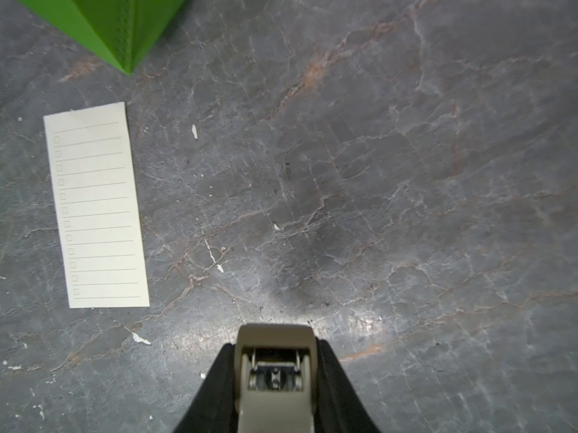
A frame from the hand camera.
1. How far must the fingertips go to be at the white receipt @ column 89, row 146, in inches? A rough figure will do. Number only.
7
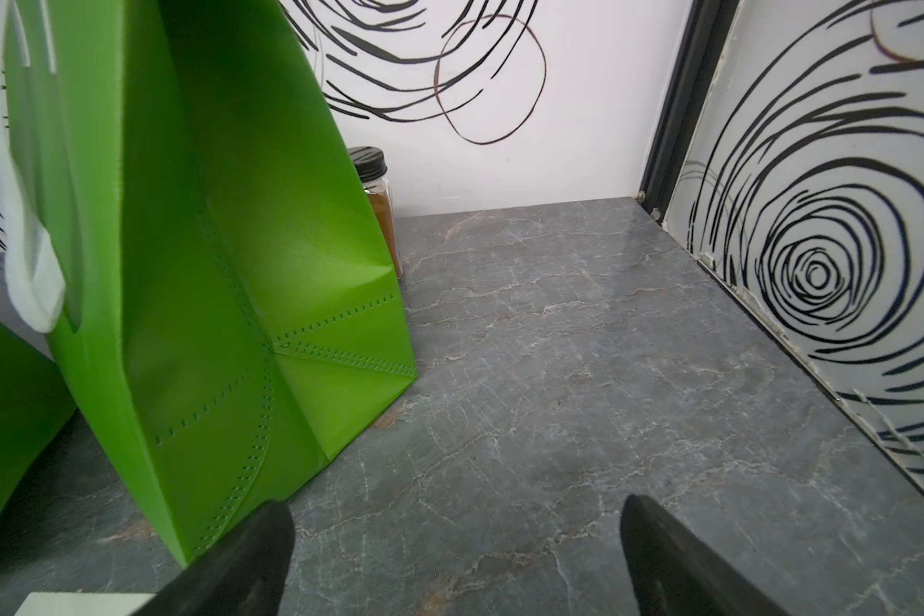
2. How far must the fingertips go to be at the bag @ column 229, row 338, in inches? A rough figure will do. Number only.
4
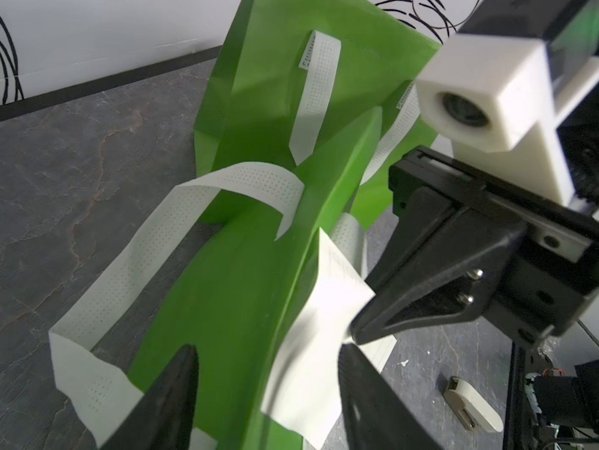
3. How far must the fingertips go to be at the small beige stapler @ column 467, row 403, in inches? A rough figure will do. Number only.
17
